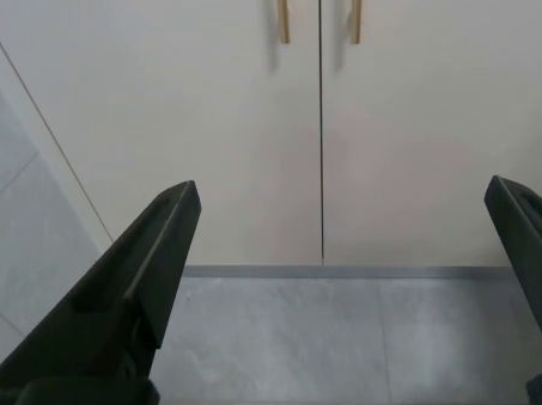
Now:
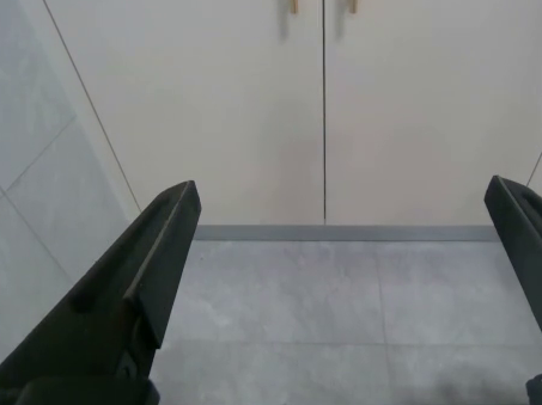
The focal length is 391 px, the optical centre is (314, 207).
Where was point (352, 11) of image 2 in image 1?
[354, 38]
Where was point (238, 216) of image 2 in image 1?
[227, 258]
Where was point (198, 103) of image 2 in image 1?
[176, 141]
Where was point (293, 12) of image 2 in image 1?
[284, 41]
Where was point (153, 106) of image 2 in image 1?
[125, 144]
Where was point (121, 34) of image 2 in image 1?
[83, 65]
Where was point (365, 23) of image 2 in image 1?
[369, 54]
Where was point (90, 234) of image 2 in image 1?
[56, 286]
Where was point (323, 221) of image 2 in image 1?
[321, 260]
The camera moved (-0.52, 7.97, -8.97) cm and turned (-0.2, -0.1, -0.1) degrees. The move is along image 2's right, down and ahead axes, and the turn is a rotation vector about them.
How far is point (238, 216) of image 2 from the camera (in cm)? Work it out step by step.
In image 1: (227, 258)
Lens distortion: small
Without the rotation = (227, 258) rotated by (0.2, 0.1, 0.1) degrees = (228, 256)
Shift in y = 256 − 216 = 40 px
Pixels from centre = 256 − 207 = 49 px
Depth = (focal length × move down − pixels from centre × move ahead) ÷ shift = (391 × 7.97 − 49 × (-8.97)) ÷ 40 = (3116.27 − (-439.53)) ÷ 40 = 3555.8 ÷ 40 = 88.9 cm
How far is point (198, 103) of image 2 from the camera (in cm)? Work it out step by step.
In image 1: (176, 141)
Lens distortion: small
Without the rotation = (176, 141) rotated by (0.2, 0.1, 0.1) degrees = (177, 139)
Shift in y = 139 − 103 = 36 px
Pixels from centre = 139 − 207 = -68 px
Depth = (focal length × move down − pixels from centre × move ahead) ÷ shift = (391 × 7.97 − (-68) × (-8.97)) ÷ 36 = (3116.27 − 609.96) ÷ 36 = 2506.31 ÷ 36 = 69.6 cm
